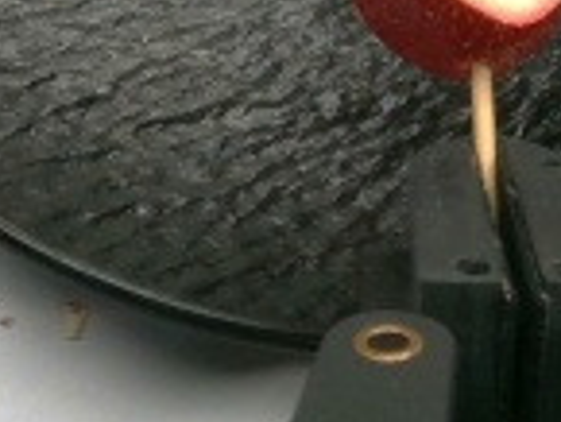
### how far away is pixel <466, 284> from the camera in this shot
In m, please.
0.08 m

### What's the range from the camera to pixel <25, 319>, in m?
0.15 m

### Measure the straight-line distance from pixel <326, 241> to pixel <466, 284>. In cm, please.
8 cm

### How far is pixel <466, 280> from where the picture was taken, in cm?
8 cm

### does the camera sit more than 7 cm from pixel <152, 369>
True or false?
true

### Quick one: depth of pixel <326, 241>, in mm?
152 mm

